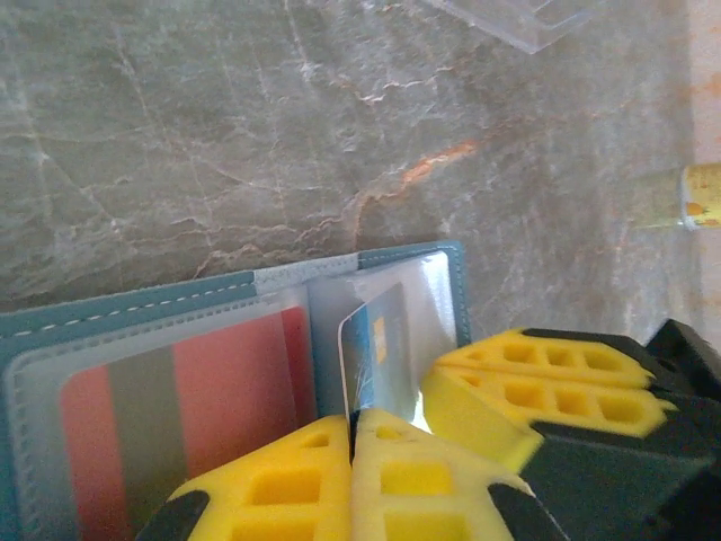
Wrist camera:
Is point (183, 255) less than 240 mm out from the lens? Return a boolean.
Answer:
true
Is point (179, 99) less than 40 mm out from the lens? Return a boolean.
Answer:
false
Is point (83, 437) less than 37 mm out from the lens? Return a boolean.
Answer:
false
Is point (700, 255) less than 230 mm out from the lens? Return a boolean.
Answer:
false
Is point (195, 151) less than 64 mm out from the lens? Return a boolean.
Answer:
false
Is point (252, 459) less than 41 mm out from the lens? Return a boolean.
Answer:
false
